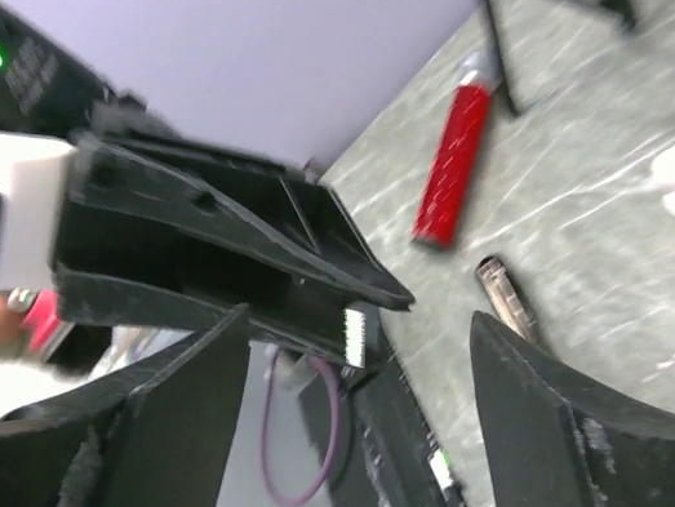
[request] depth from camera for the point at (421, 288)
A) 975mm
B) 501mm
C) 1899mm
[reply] B
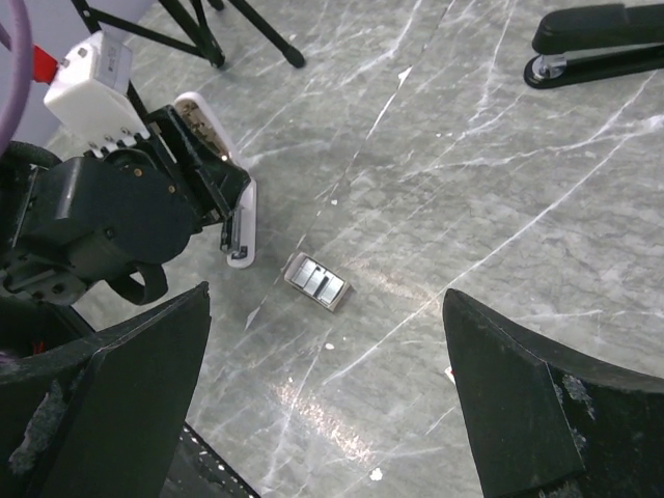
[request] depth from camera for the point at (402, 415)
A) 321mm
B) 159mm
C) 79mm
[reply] A
